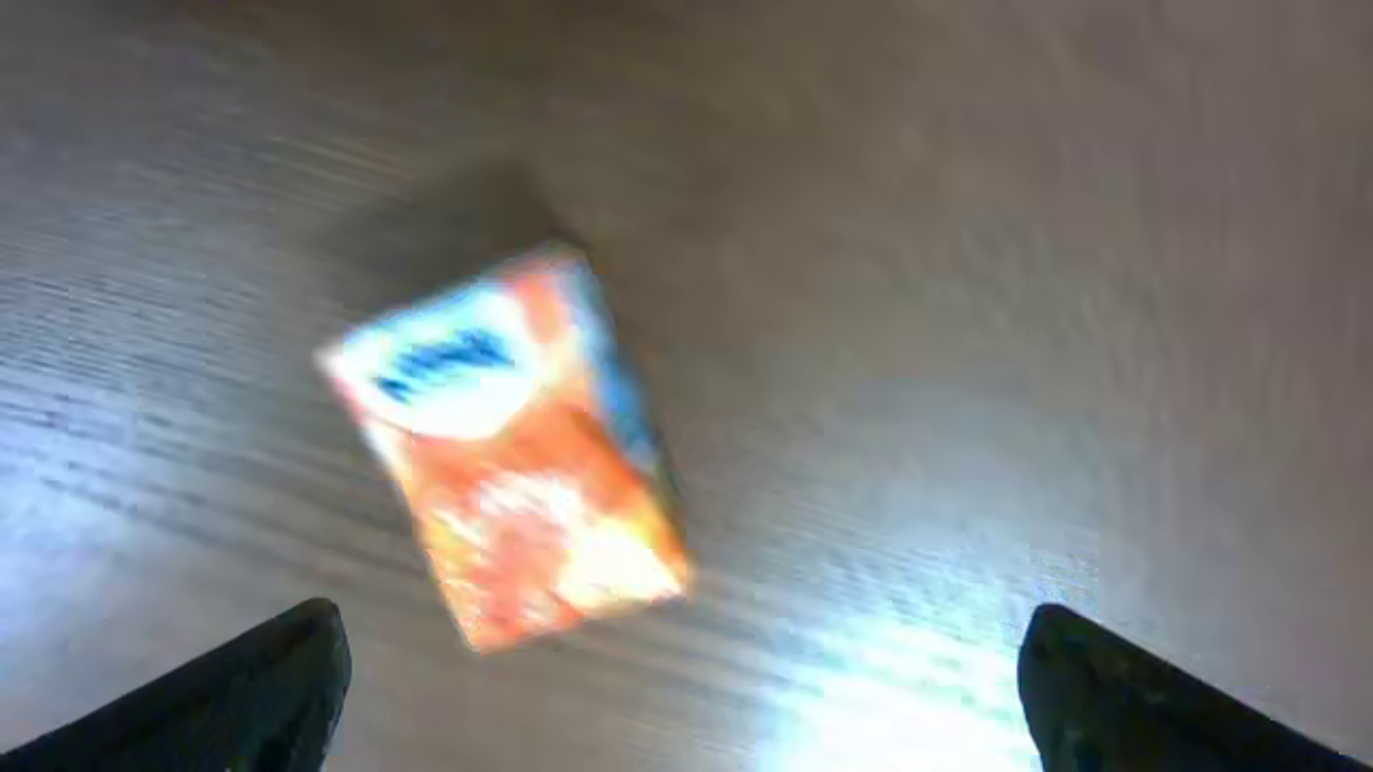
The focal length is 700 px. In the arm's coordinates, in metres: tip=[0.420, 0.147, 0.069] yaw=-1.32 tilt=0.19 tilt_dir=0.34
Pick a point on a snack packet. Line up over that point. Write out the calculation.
Snack packet: pixel (488, 389)
Going straight down, the gripper lands at: (687, 454)
Error right in the image ≈ -0.038 m
Error up in the image ≈ 0.023 m
Image right, in the arm's axes = (cos(yaw), sin(yaw)) = (cos(-1.32), sin(-1.32)) = (0.248, -0.969)
Image up, in the arm's axes = (-sin(yaw), cos(yaw)) = (0.969, 0.248)
Move = error right × image right + error up × image up = -0.038 × (0.248, -0.969) + 0.023 × (0.969, 0.248) = (0.013, 0.043) m
New position = tip + move = (0.420, 0.147) + (0.013, 0.043) = (0.433, 0.190) m
Length of the move = √(0.013² + 0.043²) = 0.045 m
Already lined up (within 0.02 m)? 0.045 ≥ 0.02, so no
